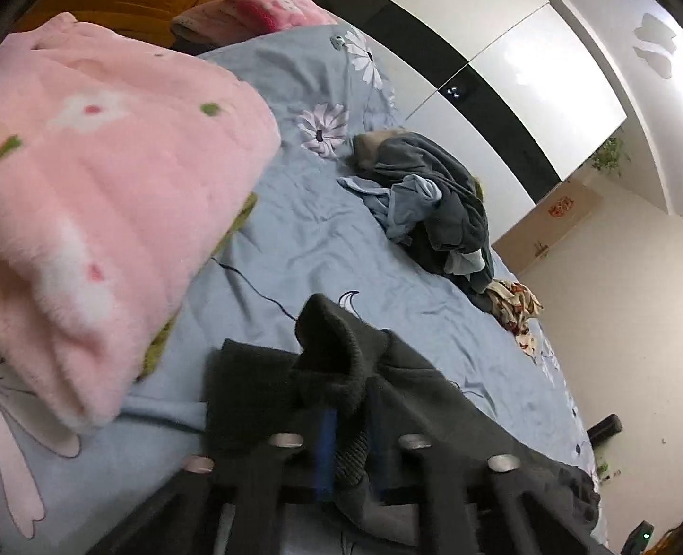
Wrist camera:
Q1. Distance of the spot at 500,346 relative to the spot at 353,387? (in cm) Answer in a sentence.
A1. That's roughly 52.2 centimetres.

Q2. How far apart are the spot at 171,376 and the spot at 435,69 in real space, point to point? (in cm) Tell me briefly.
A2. Around 182.7 centimetres, point to point.

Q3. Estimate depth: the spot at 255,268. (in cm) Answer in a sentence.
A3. The camera is 23.9 centimetres from the spot at 255,268.

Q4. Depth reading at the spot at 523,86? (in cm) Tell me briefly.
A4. 122.2 centimetres.

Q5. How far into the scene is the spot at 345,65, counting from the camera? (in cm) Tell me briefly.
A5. Approximately 46.1 centimetres.

